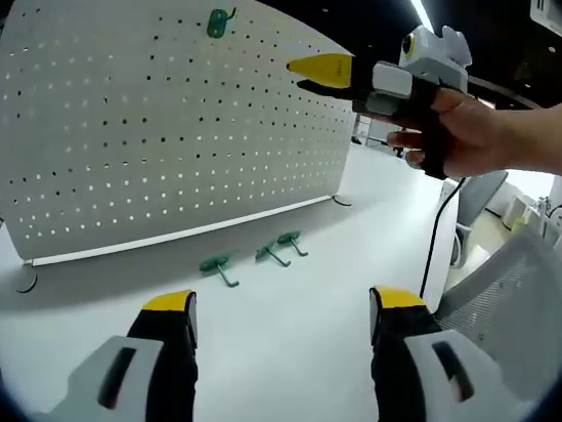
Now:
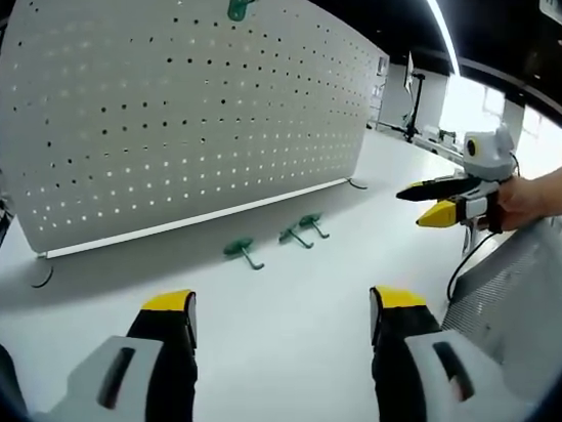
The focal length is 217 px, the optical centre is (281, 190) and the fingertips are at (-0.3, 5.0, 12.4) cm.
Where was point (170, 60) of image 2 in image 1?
[150, 78]
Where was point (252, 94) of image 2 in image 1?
[235, 111]
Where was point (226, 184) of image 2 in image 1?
[205, 201]
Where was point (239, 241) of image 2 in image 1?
[216, 259]
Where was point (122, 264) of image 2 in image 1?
[103, 276]
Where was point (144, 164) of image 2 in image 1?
[126, 179]
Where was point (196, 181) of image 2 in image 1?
[175, 198]
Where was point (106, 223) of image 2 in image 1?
[88, 235]
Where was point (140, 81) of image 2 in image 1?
[124, 97]
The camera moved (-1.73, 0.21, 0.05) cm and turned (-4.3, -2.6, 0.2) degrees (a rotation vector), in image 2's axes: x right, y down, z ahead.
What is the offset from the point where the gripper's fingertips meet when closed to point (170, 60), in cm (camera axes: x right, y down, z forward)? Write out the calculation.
Same point in image 1: (150, 78)
Lens distortion: too large to triangulate
Estimated depth ≈ 19.3 cm
Right of the camera ≈ -12.8 cm
Down from the camera ≈ -15.0 cm
Offset = (right, down, depth) - fingertips = (-12.8, -15.0, 19.3) - (-0.3, 5.0, 12.4) = (-12.5, -20.0, 6.9) cm
Between the fingers? no
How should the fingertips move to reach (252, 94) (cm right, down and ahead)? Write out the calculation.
Same point in image 1: (235, 111)
Lens distortion: too large to triangulate
Estimated depth ≈ 28.5 cm
Right of the camera ≈ -4.1 cm
Down from the camera ≈ -13.6 cm
Offset = (right, down, depth) - fingertips = (-4.1, -13.6, 28.5) - (-0.3, 5.0, 12.4) = (-3.8, -18.6, 16.1) cm
Between the fingers? no
